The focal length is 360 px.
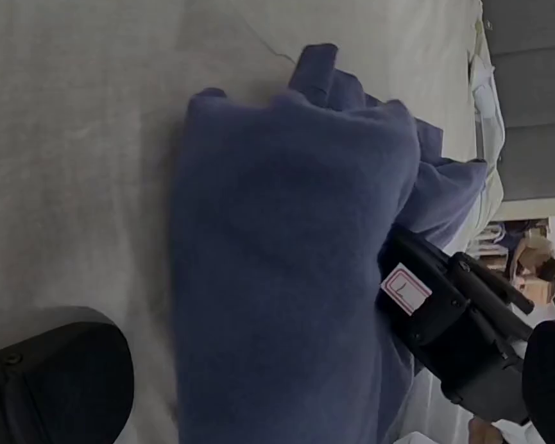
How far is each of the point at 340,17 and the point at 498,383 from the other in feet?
0.68

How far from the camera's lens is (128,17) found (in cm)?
8.2

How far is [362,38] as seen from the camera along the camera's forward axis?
0.20 metres

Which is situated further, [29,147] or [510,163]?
[510,163]

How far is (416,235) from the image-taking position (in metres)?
0.18

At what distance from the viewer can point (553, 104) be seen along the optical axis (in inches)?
22.59

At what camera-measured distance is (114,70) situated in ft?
0.27

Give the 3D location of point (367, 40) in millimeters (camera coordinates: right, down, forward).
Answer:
(56, -114, 205)

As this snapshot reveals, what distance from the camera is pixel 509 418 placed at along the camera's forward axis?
5.50 inches

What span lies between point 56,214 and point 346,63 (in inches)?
6.45

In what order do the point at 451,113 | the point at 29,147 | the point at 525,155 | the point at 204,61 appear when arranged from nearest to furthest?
the point at 29,147 → the point at 204,61 → the point at 451,113 → the point at 525,155

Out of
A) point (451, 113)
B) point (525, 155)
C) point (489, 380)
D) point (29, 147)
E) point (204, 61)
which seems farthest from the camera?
point (525, 155)

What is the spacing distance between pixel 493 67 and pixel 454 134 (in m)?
0.37

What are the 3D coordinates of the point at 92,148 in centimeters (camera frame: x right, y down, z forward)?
(-4.6, -1.6, 8.2)

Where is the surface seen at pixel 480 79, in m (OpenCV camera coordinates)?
(0.357, -0.242, 0.535)

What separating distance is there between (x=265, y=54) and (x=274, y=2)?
0.03 metres

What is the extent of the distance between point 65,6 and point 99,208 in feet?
0.16

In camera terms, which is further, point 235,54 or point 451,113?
point 451,113

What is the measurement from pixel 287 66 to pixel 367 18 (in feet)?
0.35

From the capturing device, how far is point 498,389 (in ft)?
0.46

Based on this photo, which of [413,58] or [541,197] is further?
[541,197]

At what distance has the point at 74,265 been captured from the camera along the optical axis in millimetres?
80

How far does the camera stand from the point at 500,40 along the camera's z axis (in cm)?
60.3
